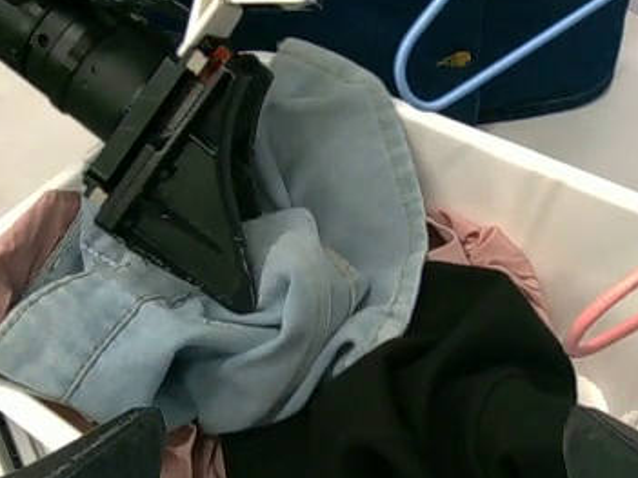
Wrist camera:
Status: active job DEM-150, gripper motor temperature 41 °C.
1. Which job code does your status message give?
The active job code is DEM-150.
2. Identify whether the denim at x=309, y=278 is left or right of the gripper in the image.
left
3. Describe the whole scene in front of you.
A white bin holds a pile of clothing, including light blue denim, black fabric and pink fabric. A black gripper reaches in from the upper left and is at the light blue denim. Dark blue fabric and a light blue bent rod are visible outside the bin at the top.
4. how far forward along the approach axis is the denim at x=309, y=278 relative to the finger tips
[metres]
0.156
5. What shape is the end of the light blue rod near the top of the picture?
A rounded hook or U-shaped bend
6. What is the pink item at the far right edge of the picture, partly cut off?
A curved pink loop, possibly a hanger
